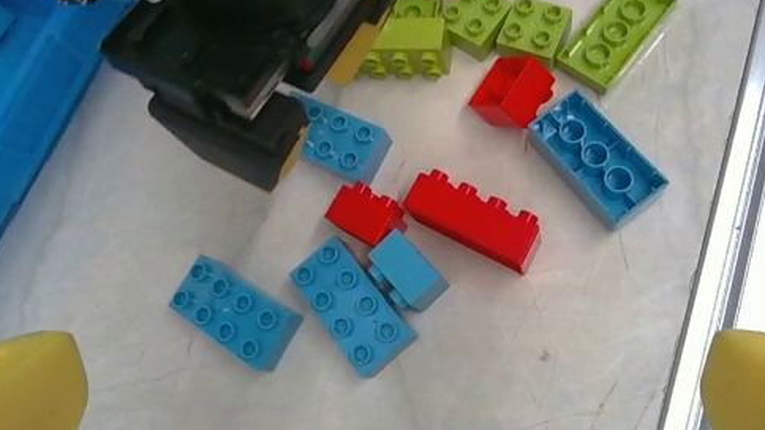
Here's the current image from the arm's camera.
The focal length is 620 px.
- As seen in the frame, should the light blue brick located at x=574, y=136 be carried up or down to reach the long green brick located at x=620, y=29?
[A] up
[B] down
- A
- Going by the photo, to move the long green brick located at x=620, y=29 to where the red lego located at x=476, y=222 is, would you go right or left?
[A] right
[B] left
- B
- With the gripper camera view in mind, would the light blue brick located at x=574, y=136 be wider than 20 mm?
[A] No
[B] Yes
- B
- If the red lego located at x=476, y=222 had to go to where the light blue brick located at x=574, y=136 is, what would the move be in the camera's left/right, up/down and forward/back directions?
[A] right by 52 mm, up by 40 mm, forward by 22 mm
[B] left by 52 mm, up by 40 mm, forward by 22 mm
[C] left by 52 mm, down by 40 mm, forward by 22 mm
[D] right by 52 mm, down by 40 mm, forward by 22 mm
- A
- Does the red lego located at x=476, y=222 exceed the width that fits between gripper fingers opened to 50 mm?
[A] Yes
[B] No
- B
